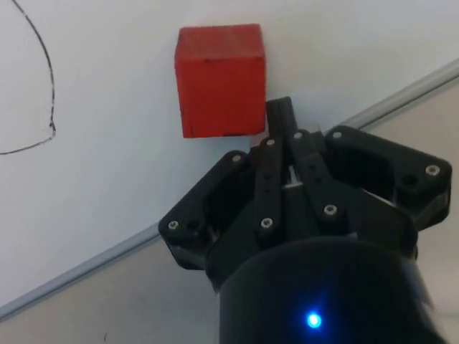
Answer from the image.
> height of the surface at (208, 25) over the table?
It's 0.0 centimetres up.
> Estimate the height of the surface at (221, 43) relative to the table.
It's 3.4 centimetres up.
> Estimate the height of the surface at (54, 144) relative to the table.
Its height is 0.0 centimetres.
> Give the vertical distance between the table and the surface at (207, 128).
It's 5.7 centimetres up.
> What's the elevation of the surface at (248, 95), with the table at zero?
Its height is 5.6 centimetres.
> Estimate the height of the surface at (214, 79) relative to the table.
It's 5.5 centimetres up.
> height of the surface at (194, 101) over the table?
It's 5.5 centimetres up.
